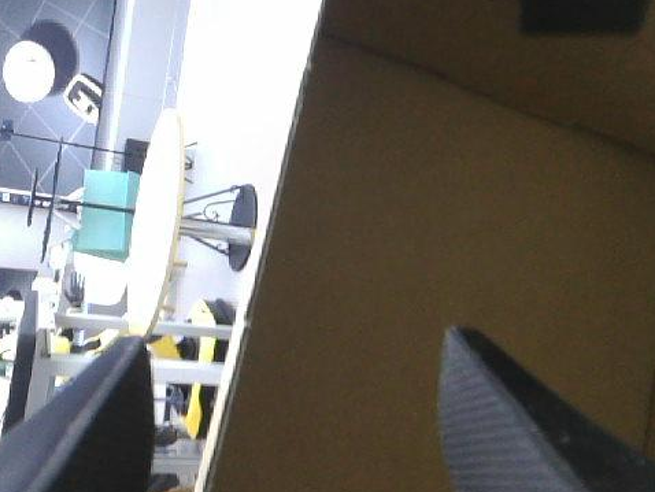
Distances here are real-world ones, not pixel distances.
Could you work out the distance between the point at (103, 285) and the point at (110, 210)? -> 1.4 feet
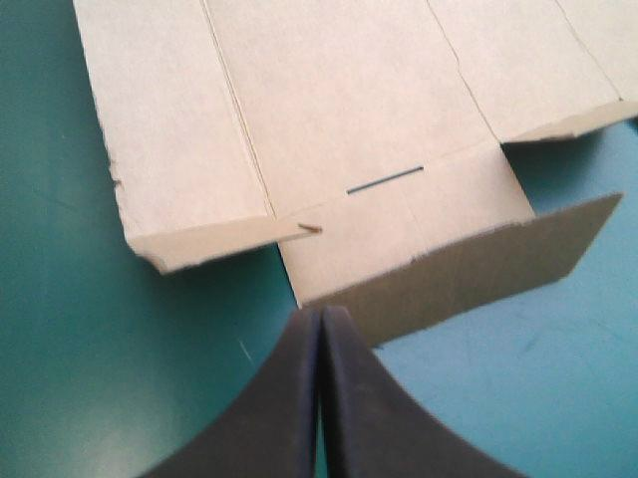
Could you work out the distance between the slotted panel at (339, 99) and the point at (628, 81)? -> 0.7 feet
